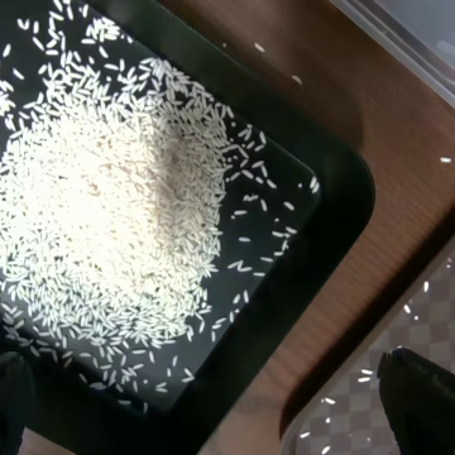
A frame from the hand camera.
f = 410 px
How far away along the pointing direction is the black tray seen at 339,190 from the gripper fingertips in inches?
Answer: The approach depth from the fingertips to the black tray seen at 339,190 is about 5.1 inches.
how much to nudge the hand left or right for the black tray seen at 339,190
(in inches)
Answer: To line the gripper up with the black tray seen at 339,190, it needs to move 2.8 inches to the right.
